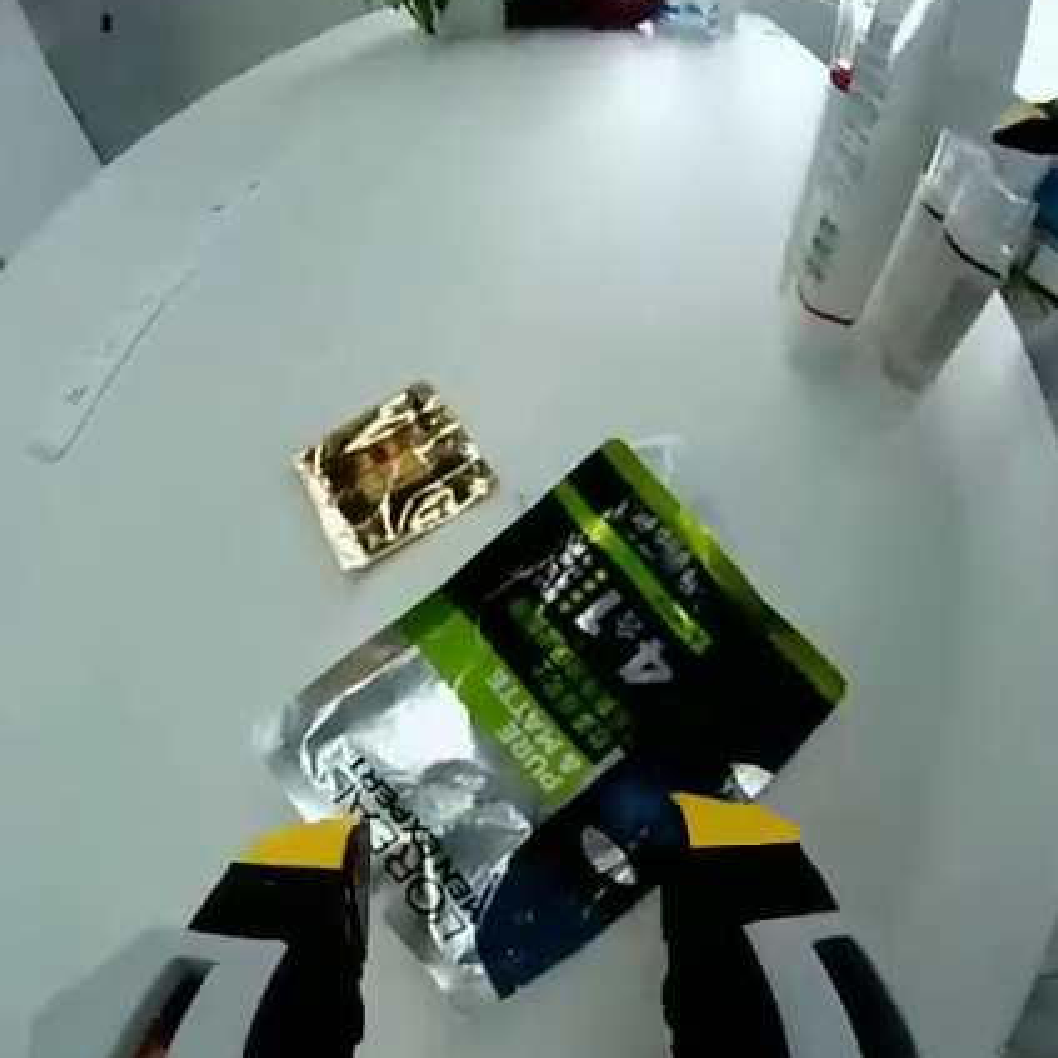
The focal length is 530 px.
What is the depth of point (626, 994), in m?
0.120
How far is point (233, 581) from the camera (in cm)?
18.6
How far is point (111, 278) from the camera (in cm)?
31.0
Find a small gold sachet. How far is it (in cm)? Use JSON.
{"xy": [396, 476], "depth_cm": 19.3}
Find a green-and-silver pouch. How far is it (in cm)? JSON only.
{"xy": [546, 716], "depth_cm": 15.5}
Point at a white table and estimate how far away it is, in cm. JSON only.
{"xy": [681, 291], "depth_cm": 22.0}
